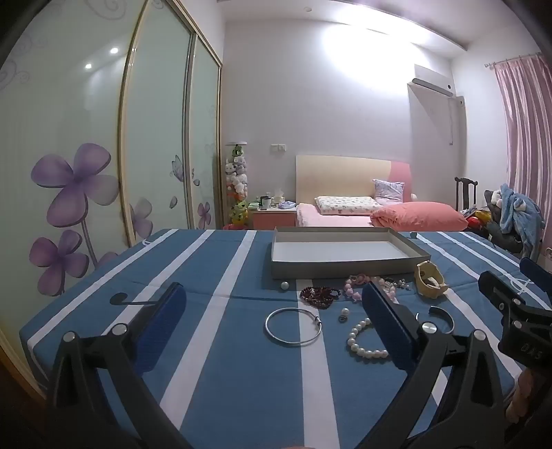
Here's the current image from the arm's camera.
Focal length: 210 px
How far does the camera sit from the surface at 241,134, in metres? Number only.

2.278

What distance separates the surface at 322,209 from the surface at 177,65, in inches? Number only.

71.0

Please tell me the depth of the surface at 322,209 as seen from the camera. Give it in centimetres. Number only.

199.1

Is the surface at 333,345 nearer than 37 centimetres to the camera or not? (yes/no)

Yes

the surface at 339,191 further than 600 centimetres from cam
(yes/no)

No

